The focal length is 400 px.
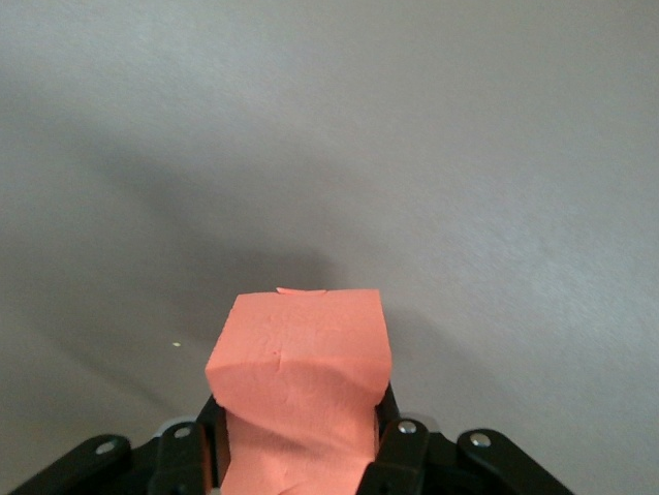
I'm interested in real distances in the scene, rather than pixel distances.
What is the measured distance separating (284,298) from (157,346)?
12.2cm

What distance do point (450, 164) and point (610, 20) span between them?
105 mm

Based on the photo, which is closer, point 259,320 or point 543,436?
point 259,320

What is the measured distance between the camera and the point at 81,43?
230 mm

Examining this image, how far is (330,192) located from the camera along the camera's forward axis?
0.224 meters

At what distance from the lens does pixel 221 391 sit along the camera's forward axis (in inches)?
5.13

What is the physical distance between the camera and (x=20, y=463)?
0.855ft

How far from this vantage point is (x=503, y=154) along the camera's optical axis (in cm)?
21.1

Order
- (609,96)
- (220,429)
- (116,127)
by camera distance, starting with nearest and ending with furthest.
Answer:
(220,429), (609,96), (116,127)

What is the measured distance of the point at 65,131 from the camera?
236 mm

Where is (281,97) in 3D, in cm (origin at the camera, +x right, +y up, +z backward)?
(-2.6, 8.3, -22.1)

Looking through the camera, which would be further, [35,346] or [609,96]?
[35,346]

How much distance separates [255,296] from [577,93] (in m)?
0.192

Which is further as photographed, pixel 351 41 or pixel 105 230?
pixel 105 230

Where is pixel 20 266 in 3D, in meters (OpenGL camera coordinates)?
(-0.194, -0.012, -0.249)

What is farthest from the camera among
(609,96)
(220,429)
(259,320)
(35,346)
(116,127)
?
(35,346)

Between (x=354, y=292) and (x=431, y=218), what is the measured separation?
2.94 inches

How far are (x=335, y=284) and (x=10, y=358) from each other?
0.705 ft

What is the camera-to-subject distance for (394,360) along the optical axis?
226 millimetres

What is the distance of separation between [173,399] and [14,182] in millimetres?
164

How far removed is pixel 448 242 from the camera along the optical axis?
0.218 meters

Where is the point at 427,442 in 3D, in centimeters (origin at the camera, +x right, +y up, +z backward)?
(2.7, -5.3, -10.8)

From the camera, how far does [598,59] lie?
7.96 inches
